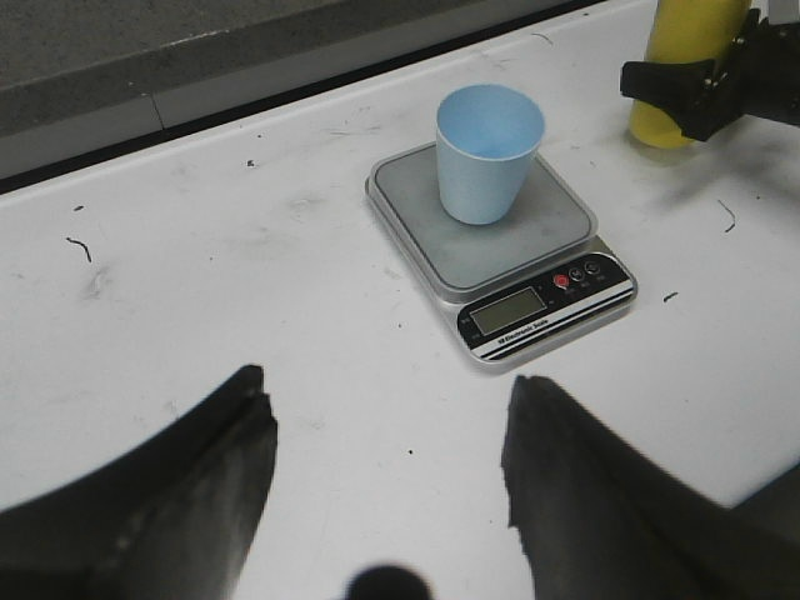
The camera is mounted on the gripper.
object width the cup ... 6.7 cm
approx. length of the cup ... 9.9 cm
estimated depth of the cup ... 45.7 cm
